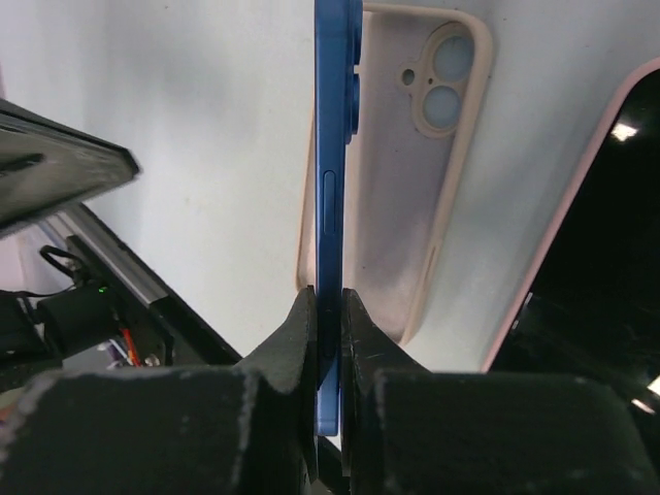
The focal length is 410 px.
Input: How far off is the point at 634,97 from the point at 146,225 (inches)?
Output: I'd say 13.5 in.
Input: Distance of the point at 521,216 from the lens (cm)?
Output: Around 15.4 cm.
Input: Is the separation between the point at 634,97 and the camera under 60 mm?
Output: No.
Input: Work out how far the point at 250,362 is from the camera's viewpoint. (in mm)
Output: 81 mm, roughly.
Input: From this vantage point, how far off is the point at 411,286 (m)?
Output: Roughly 0.196 m from the viewpoint.
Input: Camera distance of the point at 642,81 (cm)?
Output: The point at 642,81 sits about 11.3 cm away.
